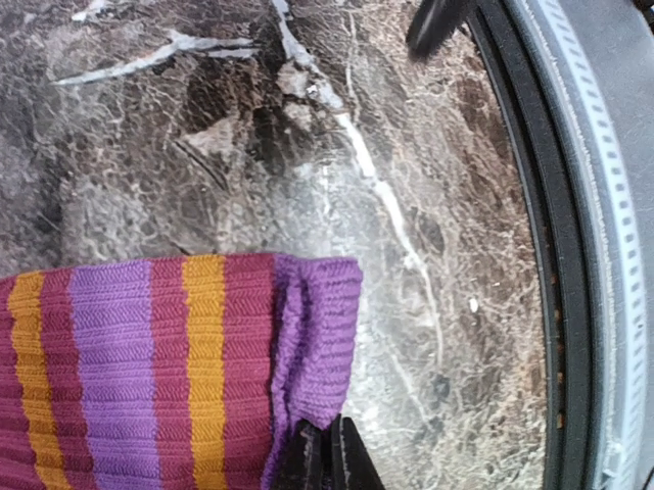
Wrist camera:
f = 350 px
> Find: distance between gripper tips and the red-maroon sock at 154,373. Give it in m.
0.051
